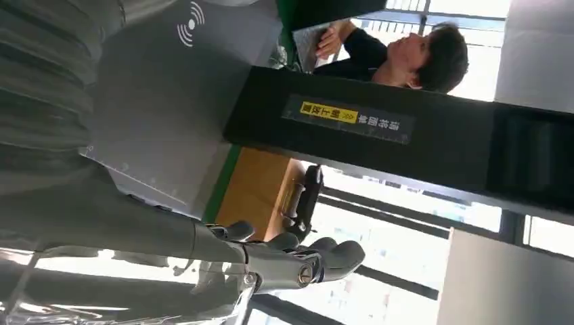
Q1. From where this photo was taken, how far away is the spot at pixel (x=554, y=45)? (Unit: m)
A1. 2.96 m

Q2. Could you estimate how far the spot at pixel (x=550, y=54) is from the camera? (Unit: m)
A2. 2.93 m

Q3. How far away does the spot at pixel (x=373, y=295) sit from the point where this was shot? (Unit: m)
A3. 2.84 m

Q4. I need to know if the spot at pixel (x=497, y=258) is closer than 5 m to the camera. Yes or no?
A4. Yes

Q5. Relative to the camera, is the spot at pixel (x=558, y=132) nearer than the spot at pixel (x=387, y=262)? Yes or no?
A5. Yes

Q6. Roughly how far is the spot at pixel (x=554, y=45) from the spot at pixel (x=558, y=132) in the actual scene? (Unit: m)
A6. 3.66 m

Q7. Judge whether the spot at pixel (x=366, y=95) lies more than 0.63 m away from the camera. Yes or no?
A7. No

